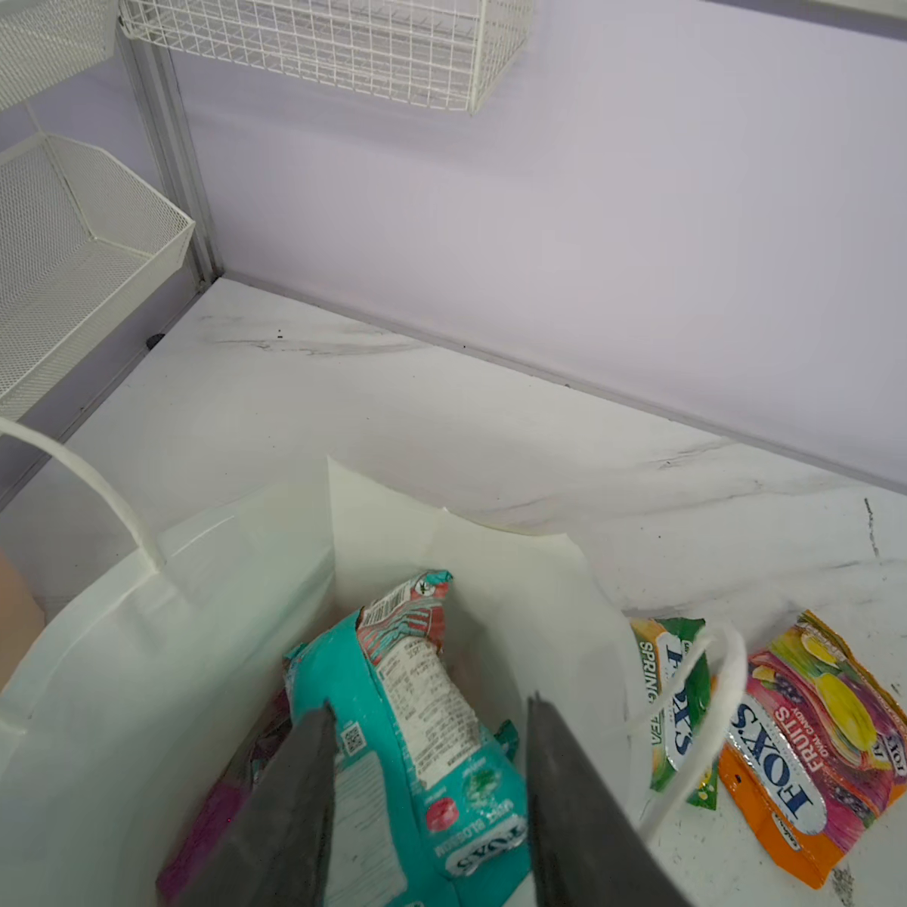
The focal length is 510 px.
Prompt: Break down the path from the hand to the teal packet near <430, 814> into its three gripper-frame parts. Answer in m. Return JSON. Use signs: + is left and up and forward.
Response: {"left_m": -0.001, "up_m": -0.158, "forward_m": 0.074}

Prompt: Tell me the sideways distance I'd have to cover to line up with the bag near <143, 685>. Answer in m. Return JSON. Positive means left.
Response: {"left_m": 0.128}

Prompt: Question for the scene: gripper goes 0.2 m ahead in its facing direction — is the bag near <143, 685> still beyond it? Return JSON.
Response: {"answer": false}

